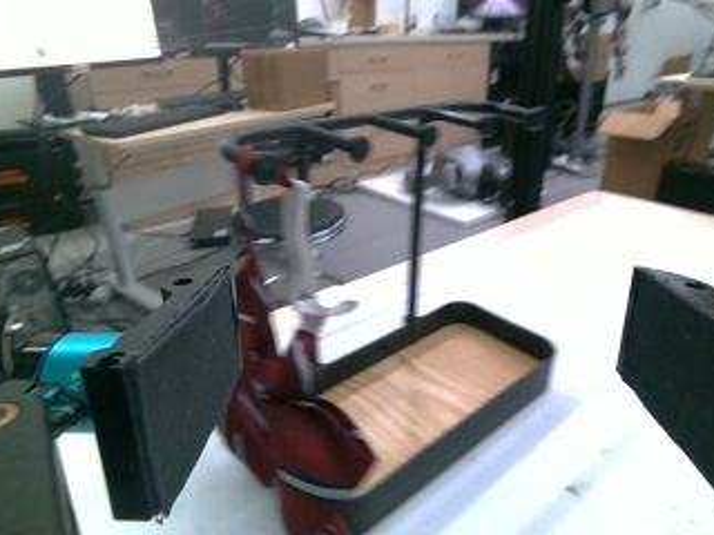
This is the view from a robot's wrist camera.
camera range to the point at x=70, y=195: 8 feet
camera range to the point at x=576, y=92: 11 feet
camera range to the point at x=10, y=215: 8 feet
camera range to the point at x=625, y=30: 11 feet
